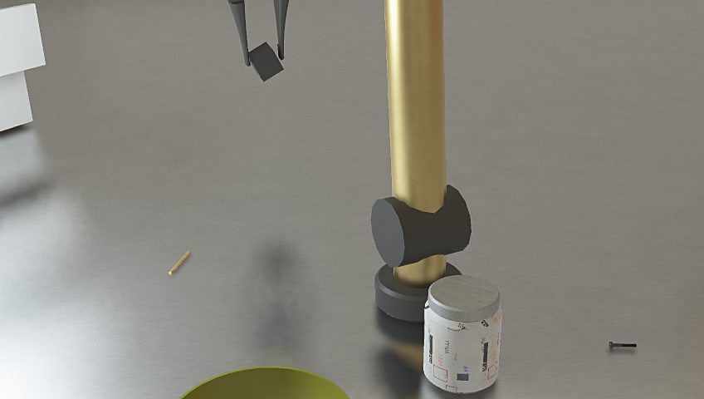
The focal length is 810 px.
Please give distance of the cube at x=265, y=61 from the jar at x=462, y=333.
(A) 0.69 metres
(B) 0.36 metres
A

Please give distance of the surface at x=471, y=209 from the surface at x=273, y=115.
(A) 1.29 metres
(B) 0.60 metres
B

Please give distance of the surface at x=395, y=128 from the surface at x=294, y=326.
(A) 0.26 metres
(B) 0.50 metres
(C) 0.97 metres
A

